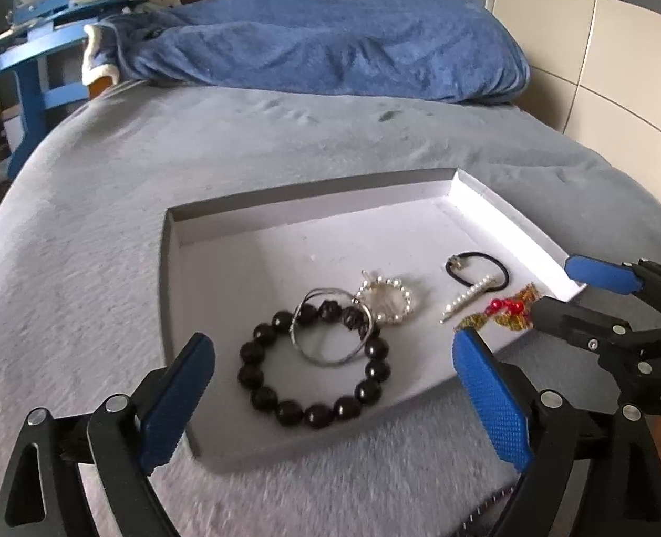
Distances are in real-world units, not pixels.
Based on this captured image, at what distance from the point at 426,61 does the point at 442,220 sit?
770mm

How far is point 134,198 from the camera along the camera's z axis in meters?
0.294

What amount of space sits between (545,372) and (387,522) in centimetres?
14.4

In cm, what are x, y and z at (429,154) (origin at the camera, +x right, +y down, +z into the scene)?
(14.9, -17.0, 44.8)

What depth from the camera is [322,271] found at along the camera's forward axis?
0.240 meters

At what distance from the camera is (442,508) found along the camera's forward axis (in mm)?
121

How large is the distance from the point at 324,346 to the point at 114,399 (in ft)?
0.443

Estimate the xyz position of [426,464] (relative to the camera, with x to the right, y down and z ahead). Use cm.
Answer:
(4.8, 10.2, 14.0)

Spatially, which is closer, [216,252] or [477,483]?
[477,483]

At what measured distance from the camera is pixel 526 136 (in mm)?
639

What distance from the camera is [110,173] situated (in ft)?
1.071

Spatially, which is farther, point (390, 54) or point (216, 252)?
point (390, 54)

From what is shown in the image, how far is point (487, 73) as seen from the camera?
0.760 metres

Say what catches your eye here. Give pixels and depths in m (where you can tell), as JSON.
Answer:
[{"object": "white tray", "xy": [314, 210], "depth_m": 0.279}, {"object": "wire ring", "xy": [330, 334]}, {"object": "grey bed", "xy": [72, 226], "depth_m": 0.242}]

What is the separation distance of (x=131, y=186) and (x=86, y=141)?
0.194 m

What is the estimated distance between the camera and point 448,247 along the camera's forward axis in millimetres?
271

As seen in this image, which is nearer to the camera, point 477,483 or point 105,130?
point 477,483

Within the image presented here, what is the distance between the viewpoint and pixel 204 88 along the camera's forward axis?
69.3cm
